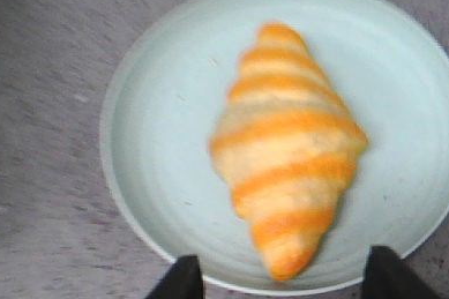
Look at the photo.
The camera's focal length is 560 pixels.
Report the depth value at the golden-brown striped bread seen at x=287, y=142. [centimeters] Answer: 28.9 cm or so.
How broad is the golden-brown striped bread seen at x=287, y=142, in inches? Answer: 3.1 in or so.
